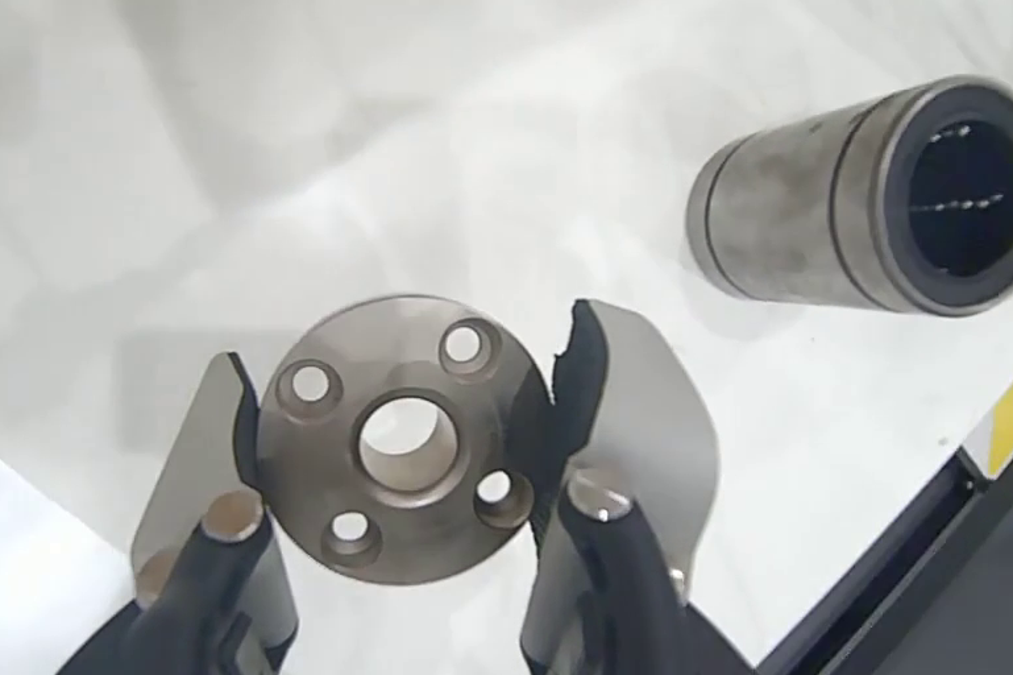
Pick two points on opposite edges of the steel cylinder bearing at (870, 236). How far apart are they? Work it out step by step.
Actual size ≈ 4.8 cm
Edges: (870, 102), (870, 310)
Size in the image = 310 − 102 = 208 px
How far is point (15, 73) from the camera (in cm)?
16.4
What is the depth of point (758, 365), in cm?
20.8
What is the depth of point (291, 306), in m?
0.18
